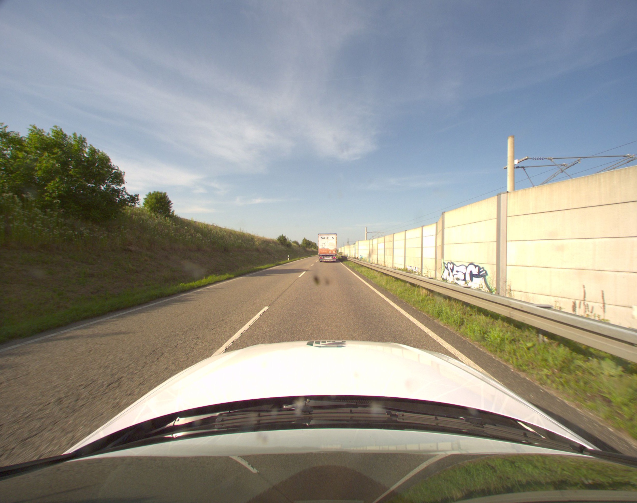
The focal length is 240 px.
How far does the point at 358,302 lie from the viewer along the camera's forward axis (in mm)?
7116

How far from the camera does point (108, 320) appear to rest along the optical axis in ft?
18.3

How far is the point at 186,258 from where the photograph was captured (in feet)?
57.3

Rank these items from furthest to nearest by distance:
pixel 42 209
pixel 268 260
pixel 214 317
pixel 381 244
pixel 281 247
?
pixel 281 247 > pixel 381 244 > pixel 268 260 > pixel 42 209 > pixel 214 317

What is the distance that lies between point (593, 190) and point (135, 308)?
47.3 feet

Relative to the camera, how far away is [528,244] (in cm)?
923

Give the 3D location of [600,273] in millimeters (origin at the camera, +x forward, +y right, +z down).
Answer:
(7415, 8619, 724)

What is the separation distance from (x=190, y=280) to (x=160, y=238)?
5.50 metres

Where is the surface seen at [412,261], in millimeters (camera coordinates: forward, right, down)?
(25674, 9643, 1193)

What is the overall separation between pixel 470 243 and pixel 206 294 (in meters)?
12.6

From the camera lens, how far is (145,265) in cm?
1298

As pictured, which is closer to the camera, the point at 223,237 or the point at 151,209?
the point at 151,209

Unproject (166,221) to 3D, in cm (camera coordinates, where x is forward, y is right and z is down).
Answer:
(2083, -1366, -244)

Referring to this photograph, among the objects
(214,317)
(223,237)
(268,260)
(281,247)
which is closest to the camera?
(214,317)

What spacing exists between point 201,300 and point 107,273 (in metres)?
6.16

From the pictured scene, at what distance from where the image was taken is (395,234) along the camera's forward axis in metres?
32.5

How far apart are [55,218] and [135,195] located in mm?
4366

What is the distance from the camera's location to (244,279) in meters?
14.1

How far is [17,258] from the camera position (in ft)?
26.9

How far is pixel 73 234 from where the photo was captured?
10675mm

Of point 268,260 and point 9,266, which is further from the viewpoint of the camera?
point 268,260

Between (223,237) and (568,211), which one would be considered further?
(223,237)

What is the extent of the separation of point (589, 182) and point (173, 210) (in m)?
28.6
